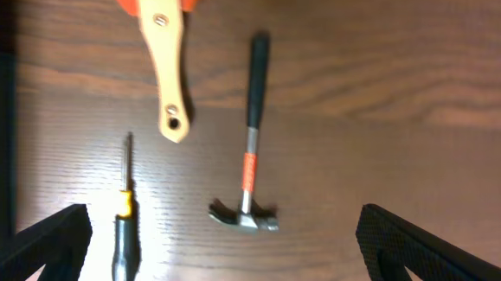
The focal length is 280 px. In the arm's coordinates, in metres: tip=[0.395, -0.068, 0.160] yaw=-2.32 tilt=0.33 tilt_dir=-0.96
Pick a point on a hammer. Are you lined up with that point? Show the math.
Hammer: at (249, 169)
Spot straight below the gripper: (209, 142)
Gap right in the picture ≈ 0.037 m
Gap up in the picture ≈ -0.024 m
Picture right, in the arm's axes = (cos(yaw), sin(yaw)) = (cos(-2.32), sin(-2.32)) = (-0.681, -0.732)
Picture up, in the arm's axes = (-sin(yaw), cos(yaw)) = (0.732, -0.681)
Move = gap right × picture right + gap up × picture up = 0.037 × (-0.681, -0.732) + (-0.024) × (0.732, -0.681) = (-0.043, -0.011) m
New position = tip + move = (0.395, -0.068) + (-0.043, -0.011) = (0.352, -0.079) m
Length of the move = √((-0.043)² + (-0.011)²) = 0.044 m
Lined up (within 0.02 m)? 0.044 ≥ 0.02, so no
